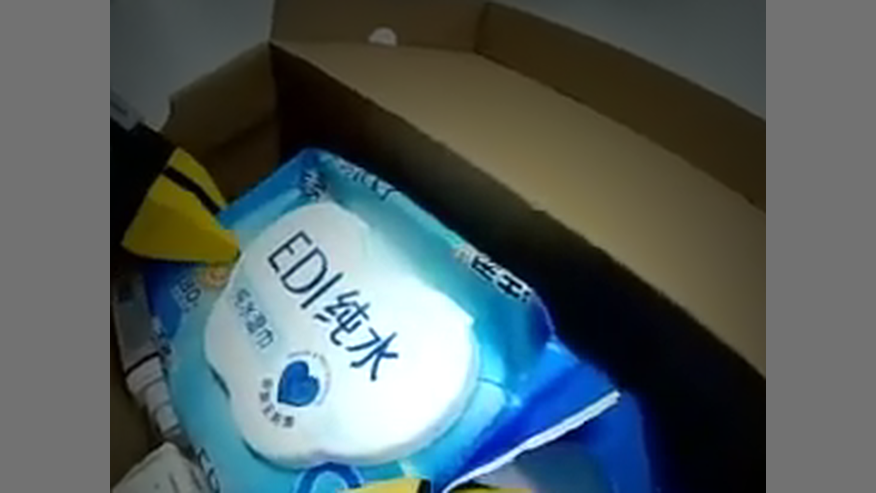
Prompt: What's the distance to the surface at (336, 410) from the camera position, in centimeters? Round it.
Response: approx. 13cm

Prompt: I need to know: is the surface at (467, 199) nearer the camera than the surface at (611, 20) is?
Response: yes

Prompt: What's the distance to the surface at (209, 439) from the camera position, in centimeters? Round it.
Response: approx. 14cm

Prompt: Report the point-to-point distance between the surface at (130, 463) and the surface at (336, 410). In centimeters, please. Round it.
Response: approx. 9cm

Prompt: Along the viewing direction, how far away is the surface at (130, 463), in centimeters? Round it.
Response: approx. 14cm

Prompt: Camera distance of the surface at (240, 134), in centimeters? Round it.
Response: approx. 26cm

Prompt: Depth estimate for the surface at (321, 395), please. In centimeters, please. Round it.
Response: approx. 14cm

